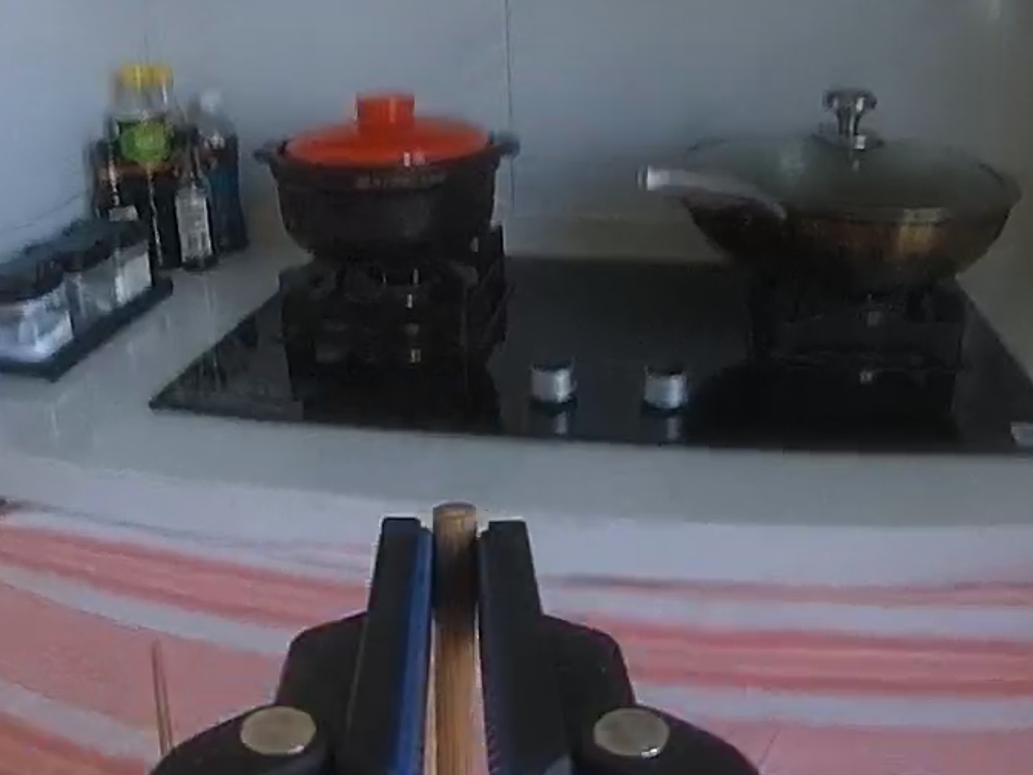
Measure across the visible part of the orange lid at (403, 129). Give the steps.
True size ≈ 16.7 cm
Endpoints: (304, 132), (480, 127)
Apparent size = sqrt((480 - 304)^2 + (132 - 127)^2) = 176 px
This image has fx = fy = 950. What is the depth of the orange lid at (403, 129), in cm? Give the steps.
Depth = focal length * true size / apparent size = 950 * 16.7 / 176 = 90.1 cm
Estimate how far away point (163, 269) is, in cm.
107.8
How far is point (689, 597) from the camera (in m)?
0.578
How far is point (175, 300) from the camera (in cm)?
102.2
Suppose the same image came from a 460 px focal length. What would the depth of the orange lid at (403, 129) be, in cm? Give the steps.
Depth = focal length * true size / apparent size = 460 * 16.7 / 176 = 43.6 cm
